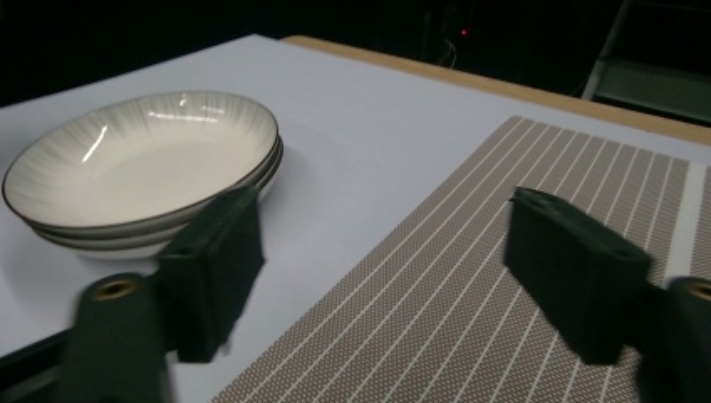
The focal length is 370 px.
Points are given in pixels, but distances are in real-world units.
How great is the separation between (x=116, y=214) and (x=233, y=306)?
9.02 inches

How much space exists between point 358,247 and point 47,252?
0.690ft

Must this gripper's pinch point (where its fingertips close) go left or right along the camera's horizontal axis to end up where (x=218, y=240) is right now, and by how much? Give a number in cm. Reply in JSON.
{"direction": "left", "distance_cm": 3.6}

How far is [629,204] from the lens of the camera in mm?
265

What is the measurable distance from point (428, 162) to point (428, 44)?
157.9cm

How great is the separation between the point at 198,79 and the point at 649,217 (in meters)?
0.505

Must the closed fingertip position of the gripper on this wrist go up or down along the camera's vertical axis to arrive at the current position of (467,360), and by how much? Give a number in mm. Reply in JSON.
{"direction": "down", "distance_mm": 72}

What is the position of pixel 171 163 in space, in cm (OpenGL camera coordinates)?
(-15.4, 3.1, -30.6)

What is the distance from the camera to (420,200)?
10.95 inches

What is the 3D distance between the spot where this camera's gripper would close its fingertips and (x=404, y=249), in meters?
0.132

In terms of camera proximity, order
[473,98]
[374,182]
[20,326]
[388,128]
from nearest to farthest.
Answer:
[20,326], [374,182], [388,128], [473,98]

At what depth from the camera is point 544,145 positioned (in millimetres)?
331

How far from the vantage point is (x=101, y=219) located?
252 millimetres

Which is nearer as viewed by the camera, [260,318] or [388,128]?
[260,318]

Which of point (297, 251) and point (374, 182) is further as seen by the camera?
point (374, 182)

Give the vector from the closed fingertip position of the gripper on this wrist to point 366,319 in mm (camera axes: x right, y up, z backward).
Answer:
(-3, -58, -87)

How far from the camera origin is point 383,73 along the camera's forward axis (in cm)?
49.1

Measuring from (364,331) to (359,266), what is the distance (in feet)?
0.150

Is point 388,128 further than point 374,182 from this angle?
Yes

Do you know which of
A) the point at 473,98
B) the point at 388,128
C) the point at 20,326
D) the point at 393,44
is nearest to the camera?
the point at 20,326

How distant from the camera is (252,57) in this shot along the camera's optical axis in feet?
1.800

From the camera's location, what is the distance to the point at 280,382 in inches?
6.89

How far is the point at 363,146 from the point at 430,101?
125 mm

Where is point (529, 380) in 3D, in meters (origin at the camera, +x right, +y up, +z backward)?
(0.082, -0.085, -0.171)

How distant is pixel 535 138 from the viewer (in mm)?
343

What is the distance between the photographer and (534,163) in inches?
12.19

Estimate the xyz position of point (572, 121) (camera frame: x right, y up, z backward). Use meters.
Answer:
(0.220, 0.080, -0.367)
